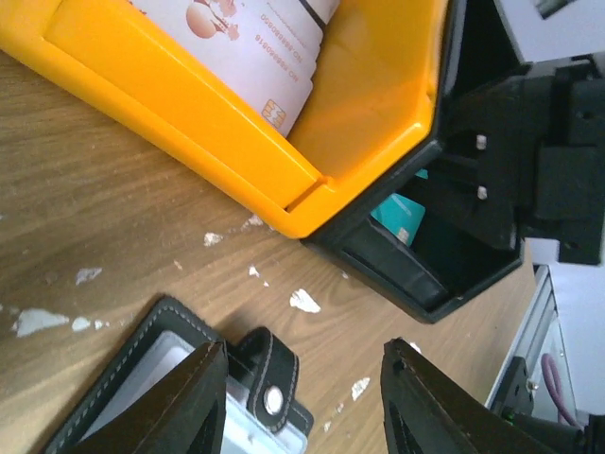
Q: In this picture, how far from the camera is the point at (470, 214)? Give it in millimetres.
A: 160 mm
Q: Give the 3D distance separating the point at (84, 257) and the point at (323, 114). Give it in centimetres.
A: 11.2 cm
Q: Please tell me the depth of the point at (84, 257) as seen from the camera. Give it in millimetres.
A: 122 mm
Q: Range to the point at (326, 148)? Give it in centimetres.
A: 15.5 cm
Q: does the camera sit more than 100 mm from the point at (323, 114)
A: yes
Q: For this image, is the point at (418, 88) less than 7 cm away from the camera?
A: no
